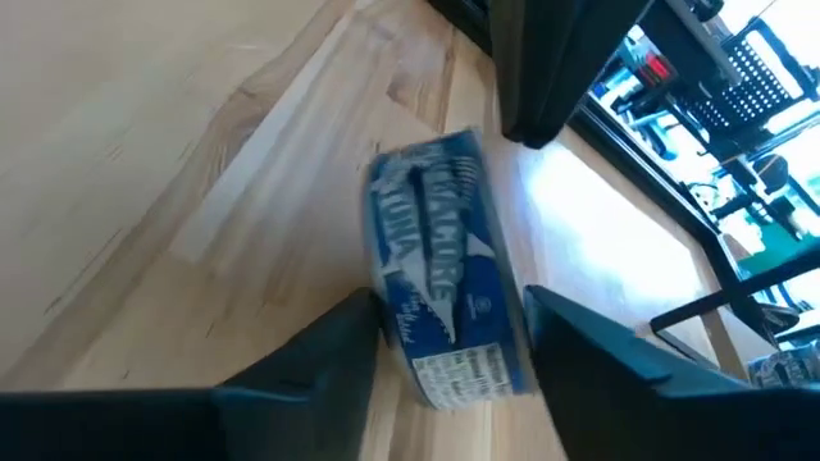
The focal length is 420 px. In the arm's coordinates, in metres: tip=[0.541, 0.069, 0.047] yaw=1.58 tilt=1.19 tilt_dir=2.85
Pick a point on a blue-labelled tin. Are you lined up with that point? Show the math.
Blue-labelled tin: pixel (441, 301)
Going straight down, the gripper lands at: (359, 367)
Gap right in the image ~ -0.015 m (measured parallel to the ground, though from here the point appears right of the landing spot)
Gap up in the image ~ -0.011 m (measured parallel to the ground, though from here the point appears above the landing spot)
Image right, in the arm's axes = (cos(yaw), sin(yaw)) = (cos(1.58), sin(1.58)) = (-0.009, 1.000)
Image up, in the arm's axes = (-sin(yaw), cos(yaw)) = (-1.000, -0.009)
Move = gap right * image right + gap up * image up = -0.015 * (-0.009, 1.000) + (-0.011) * (-1.000, -0.009) = (0.011, -0.015) m
Goal = tip + move = (0.541, 0.069) + (0.011, -0.015) = (0.552, 0.054) m
Length of the move = sqrt(0.011**2 + (-0.015)**2) = 0.019 m
Lined up (within 0.02 m)? 0.019 < 0.02, so yes
